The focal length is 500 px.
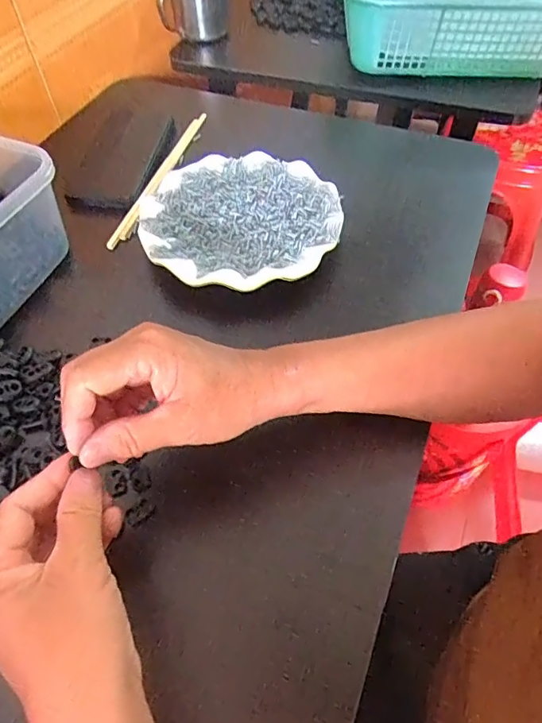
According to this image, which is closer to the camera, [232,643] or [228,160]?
[232,643]

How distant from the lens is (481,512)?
1.065 m

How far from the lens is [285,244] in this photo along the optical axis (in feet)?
1.455

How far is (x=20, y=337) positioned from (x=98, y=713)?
12.94 inches

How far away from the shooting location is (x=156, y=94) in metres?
0.656

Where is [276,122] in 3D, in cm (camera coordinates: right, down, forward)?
(0.8, -30.5, 63.9)

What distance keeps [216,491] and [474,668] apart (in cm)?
20.9

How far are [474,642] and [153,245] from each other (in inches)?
15.66

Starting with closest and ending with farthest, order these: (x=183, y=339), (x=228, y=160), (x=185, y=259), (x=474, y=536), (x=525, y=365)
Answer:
(x=183, y=339) → (x=525, y=365) → (x=185, y=259) → (x=228, y=160) → (x=474, y=536)

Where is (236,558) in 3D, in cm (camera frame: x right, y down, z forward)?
(-2.4, 13.9, 35.2)

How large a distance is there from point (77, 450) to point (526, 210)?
47.13 inches

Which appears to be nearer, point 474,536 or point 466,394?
point 466,394

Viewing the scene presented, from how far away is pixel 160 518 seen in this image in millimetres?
341

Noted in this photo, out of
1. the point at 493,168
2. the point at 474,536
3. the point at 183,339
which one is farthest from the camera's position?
the point at 474,536

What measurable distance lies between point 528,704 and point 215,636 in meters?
0.187

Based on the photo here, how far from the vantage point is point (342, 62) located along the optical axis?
0.745 m

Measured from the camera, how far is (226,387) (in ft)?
0.898

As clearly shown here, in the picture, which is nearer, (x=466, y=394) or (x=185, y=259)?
(x=466, y=394)

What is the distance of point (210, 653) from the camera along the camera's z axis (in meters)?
0.327

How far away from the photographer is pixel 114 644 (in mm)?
213

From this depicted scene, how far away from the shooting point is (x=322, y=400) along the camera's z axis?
12.05 inches

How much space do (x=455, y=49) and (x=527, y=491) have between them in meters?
0.886

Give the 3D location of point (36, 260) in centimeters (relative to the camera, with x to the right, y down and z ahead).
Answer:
(-20.7, -9.0, 44.3)
